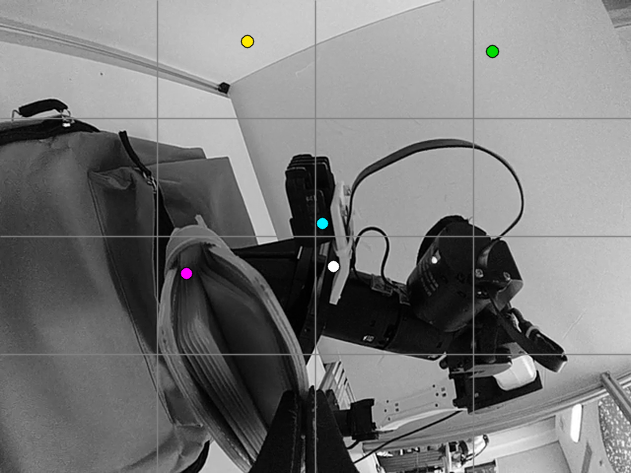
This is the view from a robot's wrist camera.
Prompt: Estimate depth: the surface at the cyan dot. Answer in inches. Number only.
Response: 7.7

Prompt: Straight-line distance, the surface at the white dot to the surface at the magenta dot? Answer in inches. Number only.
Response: 5.3

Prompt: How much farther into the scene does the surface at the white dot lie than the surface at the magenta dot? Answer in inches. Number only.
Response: 4.9

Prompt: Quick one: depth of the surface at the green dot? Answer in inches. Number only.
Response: 22.7

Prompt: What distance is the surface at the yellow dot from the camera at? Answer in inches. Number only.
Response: 23.2

